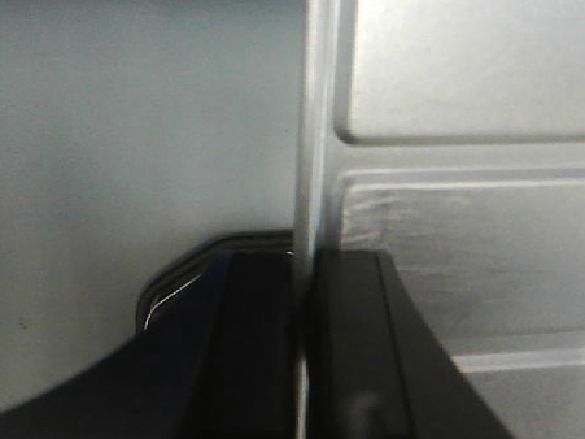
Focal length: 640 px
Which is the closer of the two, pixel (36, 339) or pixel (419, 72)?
Pixel (419, 72).

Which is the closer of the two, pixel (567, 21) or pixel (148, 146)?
Pixel (567, 21).

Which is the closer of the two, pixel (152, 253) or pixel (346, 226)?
Pixel (346, 226).

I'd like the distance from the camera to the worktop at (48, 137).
0.901 meters.

